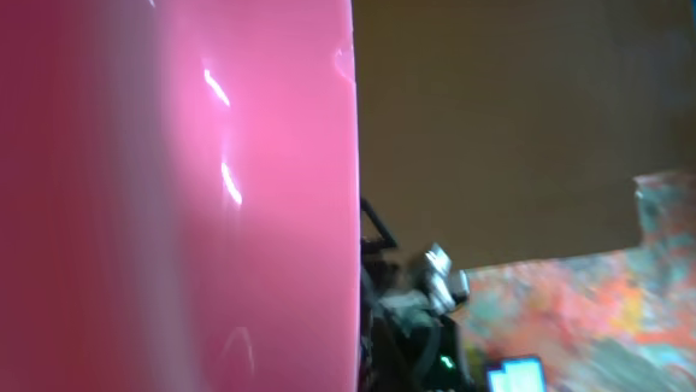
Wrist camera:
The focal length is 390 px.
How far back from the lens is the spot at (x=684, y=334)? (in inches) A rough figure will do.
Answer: 76 inches
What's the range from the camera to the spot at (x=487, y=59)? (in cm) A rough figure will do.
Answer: 84 centimeters
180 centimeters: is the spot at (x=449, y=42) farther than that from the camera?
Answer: no
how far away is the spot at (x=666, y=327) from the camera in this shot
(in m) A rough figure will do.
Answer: 1.94 meters
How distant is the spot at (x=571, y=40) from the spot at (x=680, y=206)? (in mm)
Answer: 1627 millimeters
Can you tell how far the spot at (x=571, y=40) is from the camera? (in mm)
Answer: 788 millimeters
